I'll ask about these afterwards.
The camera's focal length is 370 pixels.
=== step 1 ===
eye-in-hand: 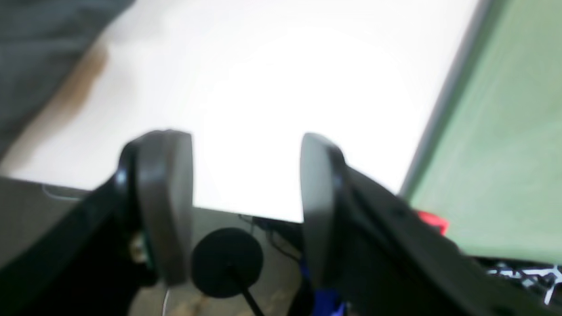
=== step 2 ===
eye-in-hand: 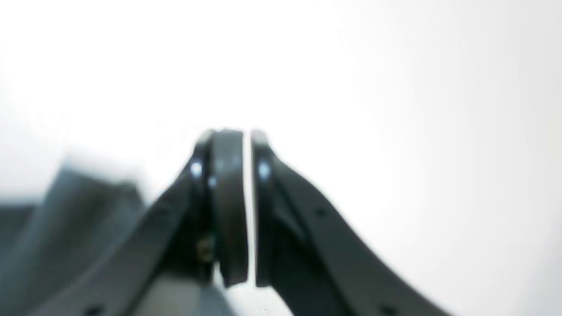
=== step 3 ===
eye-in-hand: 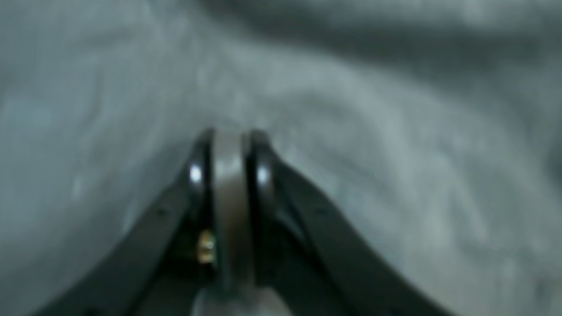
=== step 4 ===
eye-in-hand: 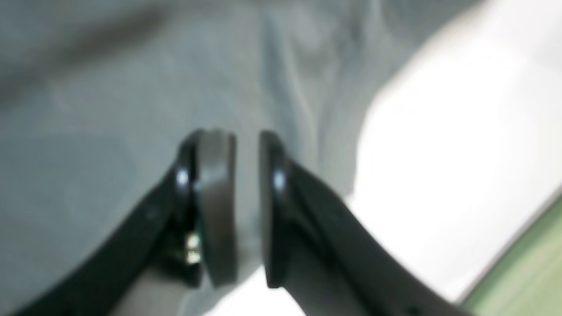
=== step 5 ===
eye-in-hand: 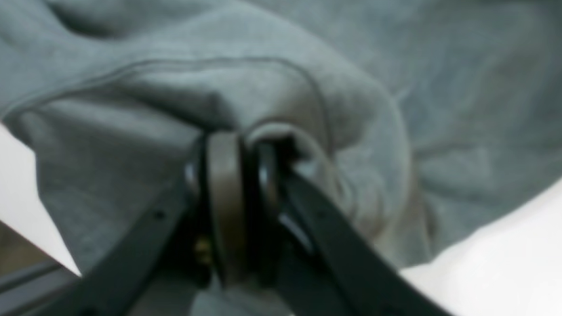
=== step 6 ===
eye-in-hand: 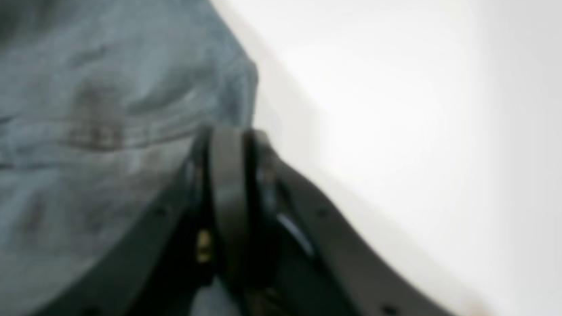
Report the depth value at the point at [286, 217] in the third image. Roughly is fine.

84 mm.

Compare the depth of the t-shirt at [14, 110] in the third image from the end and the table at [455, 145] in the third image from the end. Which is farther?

The table.

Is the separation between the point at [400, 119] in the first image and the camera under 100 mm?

No.

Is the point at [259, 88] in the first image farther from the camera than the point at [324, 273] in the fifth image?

Yes.

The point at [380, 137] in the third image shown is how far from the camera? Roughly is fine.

127 mm.

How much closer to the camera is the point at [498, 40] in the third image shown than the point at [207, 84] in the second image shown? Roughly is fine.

58 mm.

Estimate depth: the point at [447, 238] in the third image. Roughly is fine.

125 mm.

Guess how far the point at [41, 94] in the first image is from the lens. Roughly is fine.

136 mm.

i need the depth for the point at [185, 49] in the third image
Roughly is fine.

122 mm.

